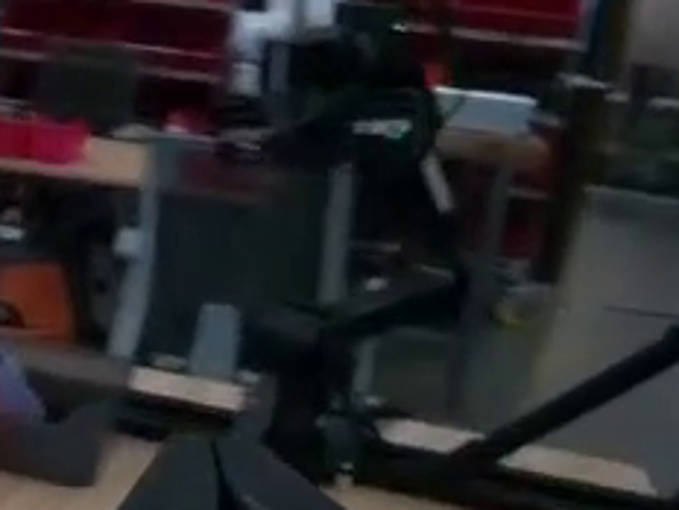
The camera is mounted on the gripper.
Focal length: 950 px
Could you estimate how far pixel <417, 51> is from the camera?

Approximately 90 centimetres.

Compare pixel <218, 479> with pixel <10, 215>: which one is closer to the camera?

Pixel <218, 479>.

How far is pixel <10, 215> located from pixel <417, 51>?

Approximately 240 centimetres.

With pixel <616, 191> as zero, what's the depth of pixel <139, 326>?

Approximately -305 centimetres.

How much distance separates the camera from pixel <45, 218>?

Approximately 303 centimetres.

